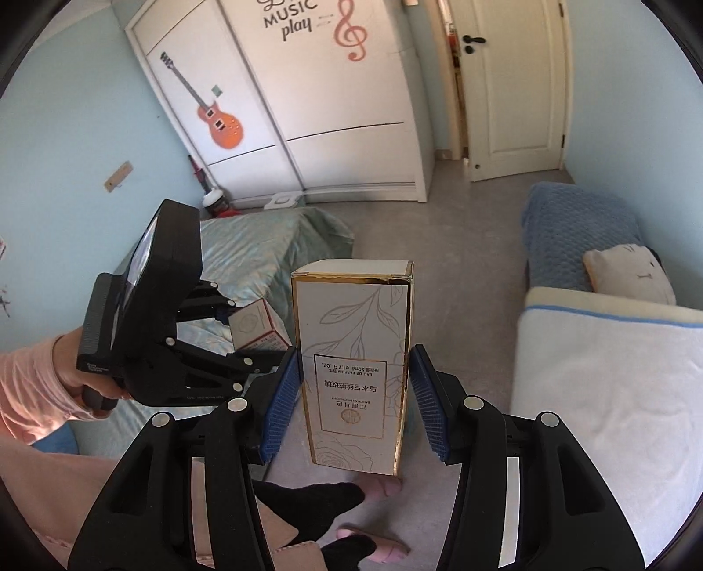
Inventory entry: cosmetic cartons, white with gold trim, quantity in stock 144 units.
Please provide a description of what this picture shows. A white box with gold edging is held between the jaws of a black gripper in a bedroom with pale blue walls, while a person on the left holds another black gripper device near a smaller box.
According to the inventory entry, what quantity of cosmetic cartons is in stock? The quantity in stock is 144 units.
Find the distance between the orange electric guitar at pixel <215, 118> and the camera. 1478 mm
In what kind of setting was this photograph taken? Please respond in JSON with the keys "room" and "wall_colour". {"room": "bedroom", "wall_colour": "light blue"}
